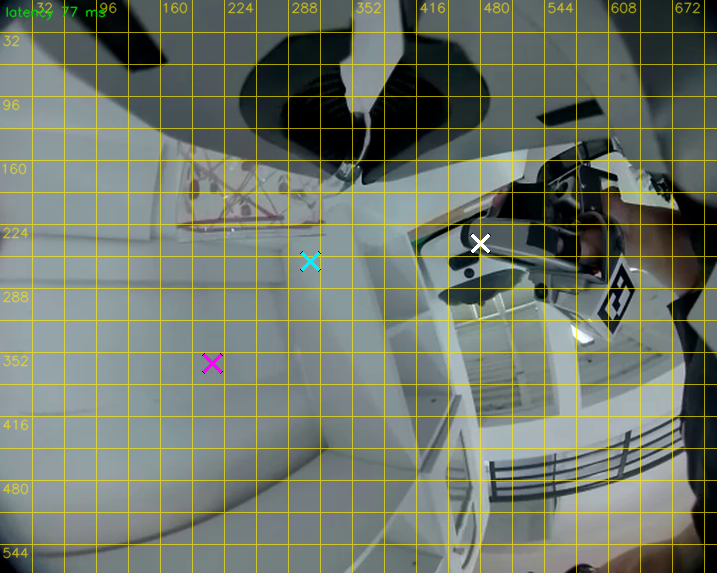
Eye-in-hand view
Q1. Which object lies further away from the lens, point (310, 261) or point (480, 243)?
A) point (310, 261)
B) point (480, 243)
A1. A

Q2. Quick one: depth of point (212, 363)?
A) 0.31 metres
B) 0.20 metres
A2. A

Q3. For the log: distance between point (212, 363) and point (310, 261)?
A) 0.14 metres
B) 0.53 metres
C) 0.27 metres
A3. C

